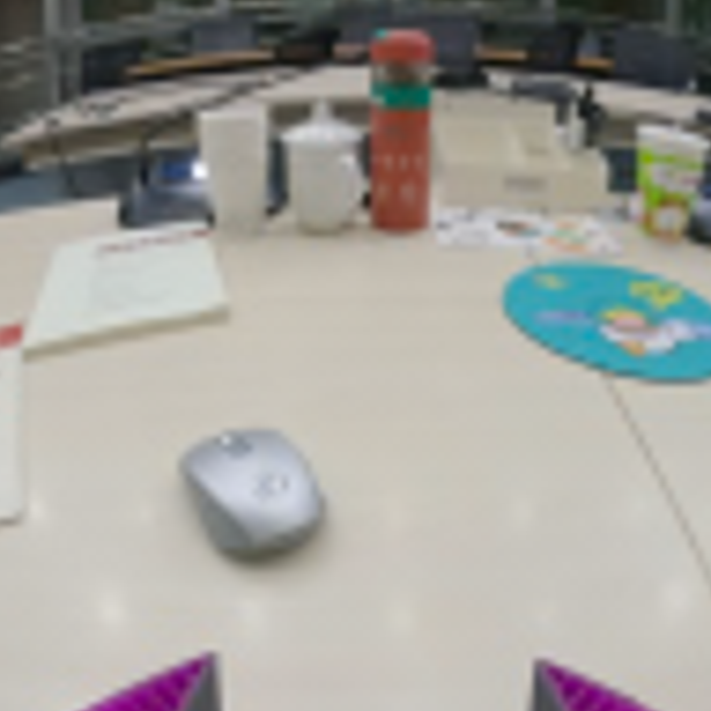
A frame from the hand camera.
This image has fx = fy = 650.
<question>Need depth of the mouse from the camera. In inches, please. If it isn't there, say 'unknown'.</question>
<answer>12.4 inches.</answer>
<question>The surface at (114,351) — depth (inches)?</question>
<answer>19.7 inches.</answer>
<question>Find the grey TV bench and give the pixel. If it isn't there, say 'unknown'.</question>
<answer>unknown</answer>
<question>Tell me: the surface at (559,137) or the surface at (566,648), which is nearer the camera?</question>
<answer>The surface at (566,648).</answer>
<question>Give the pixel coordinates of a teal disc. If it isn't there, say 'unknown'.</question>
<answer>(625,322)</answer>
